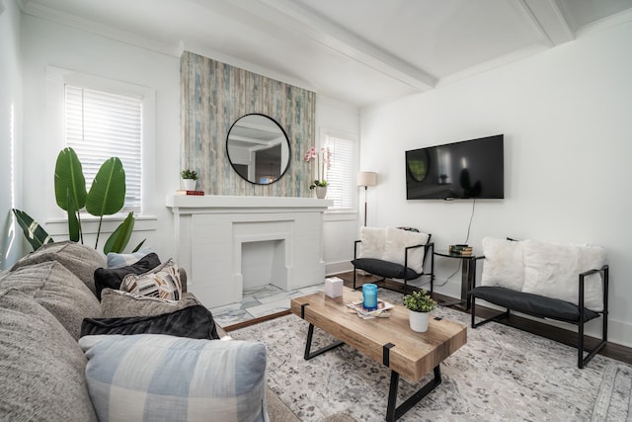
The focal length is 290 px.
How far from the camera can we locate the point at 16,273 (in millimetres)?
1145

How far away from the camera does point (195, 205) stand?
3.05 m

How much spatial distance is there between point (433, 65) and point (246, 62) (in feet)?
7.48

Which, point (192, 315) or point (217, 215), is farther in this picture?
point (217, 215)

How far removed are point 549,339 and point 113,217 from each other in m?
4.24

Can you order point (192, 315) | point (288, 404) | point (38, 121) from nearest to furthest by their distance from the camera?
point (192, 315)
point (288, 404)
point (38, 121)

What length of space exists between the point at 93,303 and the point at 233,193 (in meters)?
2.45

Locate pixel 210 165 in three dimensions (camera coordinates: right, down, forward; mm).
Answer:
(-1234, -533, 3391)

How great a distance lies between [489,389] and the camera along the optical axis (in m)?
1.87

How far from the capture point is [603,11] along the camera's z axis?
8.24 feet

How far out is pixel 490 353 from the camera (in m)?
2.32

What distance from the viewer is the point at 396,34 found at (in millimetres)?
2891

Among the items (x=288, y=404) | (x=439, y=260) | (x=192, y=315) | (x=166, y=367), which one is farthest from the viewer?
(x=439, y=260)

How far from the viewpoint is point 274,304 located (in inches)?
131

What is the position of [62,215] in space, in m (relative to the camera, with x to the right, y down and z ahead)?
(-2.35, 0.05, 2.68)

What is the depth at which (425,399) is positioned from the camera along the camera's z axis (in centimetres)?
179

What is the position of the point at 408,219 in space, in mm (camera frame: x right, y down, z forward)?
(1363, 131, 4266)

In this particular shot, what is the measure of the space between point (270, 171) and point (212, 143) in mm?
821

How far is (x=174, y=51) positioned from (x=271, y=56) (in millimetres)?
1053

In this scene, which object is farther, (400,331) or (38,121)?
(38,121)

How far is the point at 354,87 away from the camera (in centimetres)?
416

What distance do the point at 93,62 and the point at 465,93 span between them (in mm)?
4105

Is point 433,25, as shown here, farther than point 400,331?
Yes
